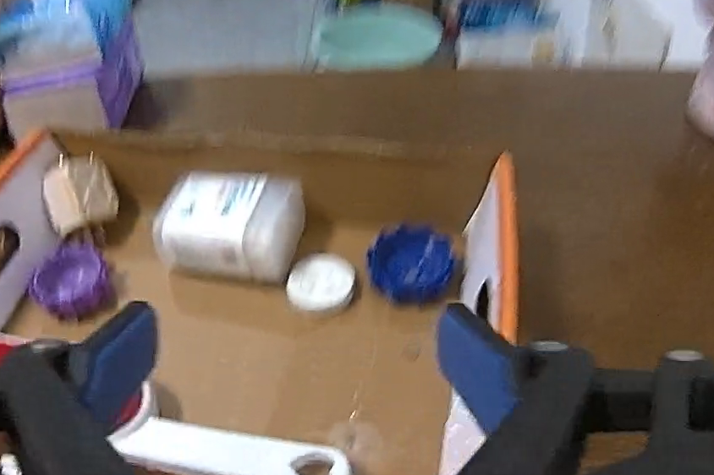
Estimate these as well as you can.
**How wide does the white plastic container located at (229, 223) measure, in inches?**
3.7 inches

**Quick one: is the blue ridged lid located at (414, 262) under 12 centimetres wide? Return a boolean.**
true

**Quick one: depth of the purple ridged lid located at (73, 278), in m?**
0.386 metres

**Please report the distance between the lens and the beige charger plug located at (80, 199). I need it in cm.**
41.7 centimetres

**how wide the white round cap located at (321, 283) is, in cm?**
4.5 centimetres

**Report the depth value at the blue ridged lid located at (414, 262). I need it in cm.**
37.3 centimetres

